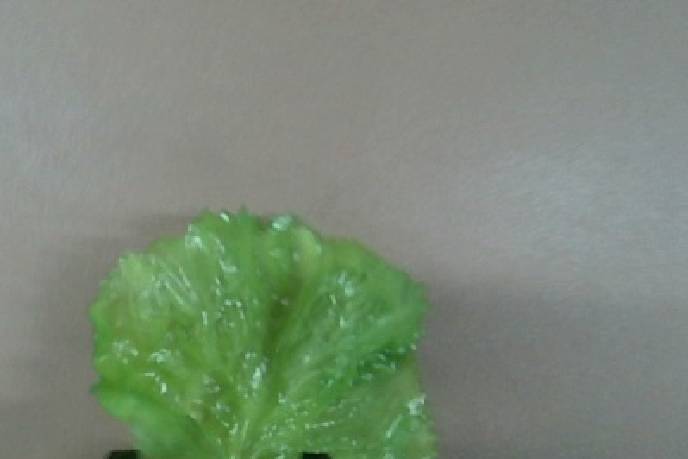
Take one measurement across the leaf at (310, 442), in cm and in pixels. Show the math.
Actual size ~ 9.1 cm
Edges: (133, 438), (435, 445)
Size in the image = sqrt((435 - 133)**2 + (445 - 438)**2) = 302 px
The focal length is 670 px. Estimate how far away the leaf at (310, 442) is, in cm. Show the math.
Distance = focal length * actual size / size in the image = 670 * 9.1 / 302 = 20.2 cm
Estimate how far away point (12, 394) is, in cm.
21.1
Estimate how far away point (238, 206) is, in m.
0.215
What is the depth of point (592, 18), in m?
0.225
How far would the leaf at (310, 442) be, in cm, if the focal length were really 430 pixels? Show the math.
Distance = focal length * actual size / size in the image = 430 * 9.1 / 302 = 13.0 cm
